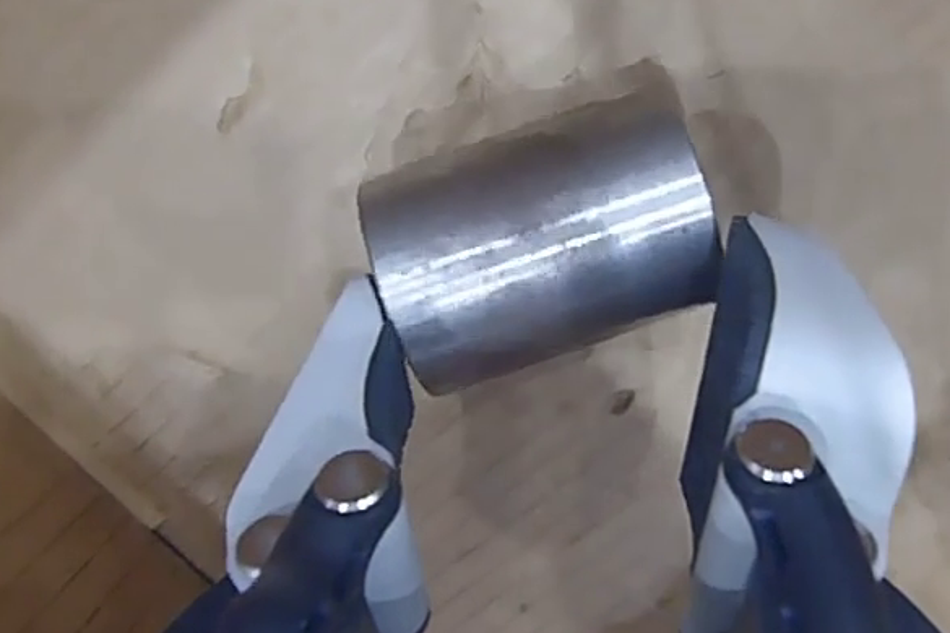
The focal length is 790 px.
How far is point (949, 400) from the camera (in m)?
0.168
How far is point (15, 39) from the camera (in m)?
0.144
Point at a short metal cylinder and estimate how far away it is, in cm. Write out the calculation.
Pixel: (536, 258)
Endpoints: (378, 292), (703, 173)
Size in the image = √((703 − 378)² + (292 − 173)²) = 346 px
Actual size ≈ 4.9 cm
Distance = focal length × actual size / size in the image = 790 × 4.9 / 346 = 11.2 cm
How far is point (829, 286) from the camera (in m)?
0.103
